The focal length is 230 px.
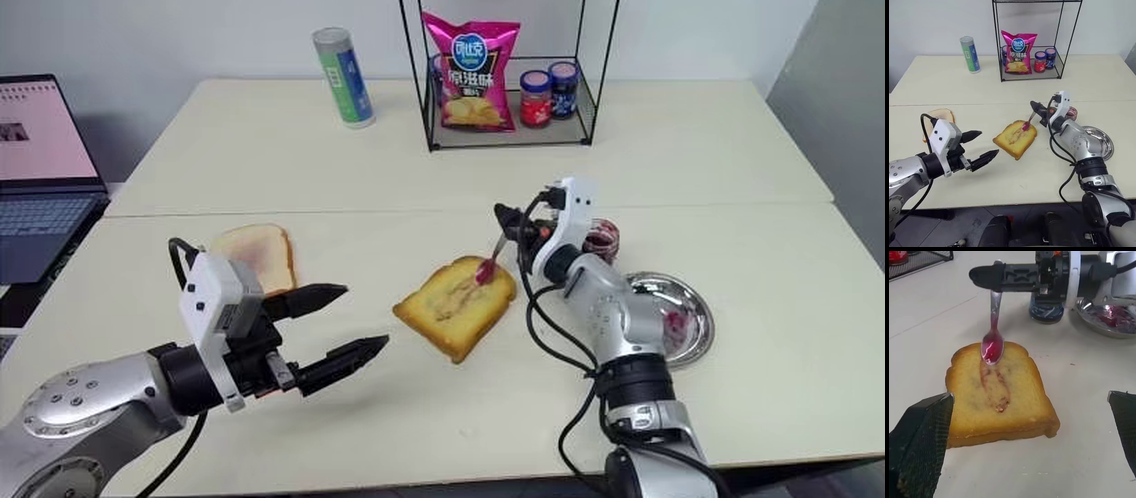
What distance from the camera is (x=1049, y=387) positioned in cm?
26.8

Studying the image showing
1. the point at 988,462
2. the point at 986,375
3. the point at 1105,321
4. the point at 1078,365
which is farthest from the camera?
the point at 1105,321

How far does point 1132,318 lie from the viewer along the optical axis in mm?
373

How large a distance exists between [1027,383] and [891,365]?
17.2 centimetres

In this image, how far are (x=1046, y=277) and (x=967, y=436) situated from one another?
177 millimetres

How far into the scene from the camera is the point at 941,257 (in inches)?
20.80

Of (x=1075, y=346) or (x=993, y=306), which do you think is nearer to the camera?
(x=993, y=306)

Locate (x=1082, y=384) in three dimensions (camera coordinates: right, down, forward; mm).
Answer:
(83, 12, 272)

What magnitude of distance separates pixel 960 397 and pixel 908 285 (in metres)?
0.310

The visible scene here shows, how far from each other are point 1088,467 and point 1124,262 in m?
0.194

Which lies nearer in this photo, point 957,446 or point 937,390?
point 957,446

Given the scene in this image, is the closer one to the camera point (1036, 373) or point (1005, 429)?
point (1005, 429)

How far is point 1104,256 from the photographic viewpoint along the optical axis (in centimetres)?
22.3

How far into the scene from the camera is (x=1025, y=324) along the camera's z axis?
35.6 cm

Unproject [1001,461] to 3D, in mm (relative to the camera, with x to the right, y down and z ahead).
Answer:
(-10, 78, 202)

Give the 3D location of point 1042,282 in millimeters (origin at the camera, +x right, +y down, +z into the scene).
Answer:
(31, -97, 240)

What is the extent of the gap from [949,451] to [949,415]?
4.91 inches

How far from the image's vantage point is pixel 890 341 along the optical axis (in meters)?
0.313

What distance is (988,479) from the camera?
19.0 centimetres

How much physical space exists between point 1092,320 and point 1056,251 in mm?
168

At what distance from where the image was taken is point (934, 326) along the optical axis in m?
0.341

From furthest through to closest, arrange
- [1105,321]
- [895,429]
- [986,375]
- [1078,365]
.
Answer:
[1105,321] > [1078,365] > [986,375] > [895,429]

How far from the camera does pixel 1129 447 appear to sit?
0.085 m
